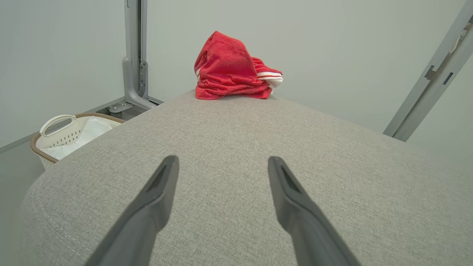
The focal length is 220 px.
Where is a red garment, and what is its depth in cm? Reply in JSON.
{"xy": [227, 68], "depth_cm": 43.4}
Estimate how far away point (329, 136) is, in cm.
38.2
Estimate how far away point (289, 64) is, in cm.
74.2
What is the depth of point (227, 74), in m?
0.442
